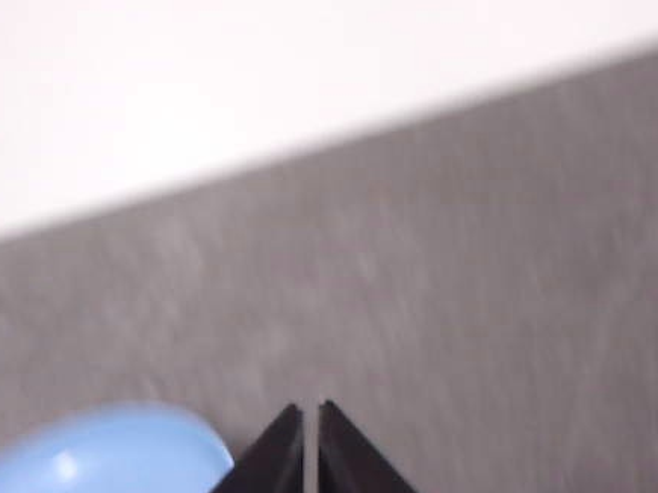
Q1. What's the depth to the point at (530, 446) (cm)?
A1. 31.9 cm

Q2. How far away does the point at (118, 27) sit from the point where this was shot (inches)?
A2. 26.0 in

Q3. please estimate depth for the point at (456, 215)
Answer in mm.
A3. 541 mm

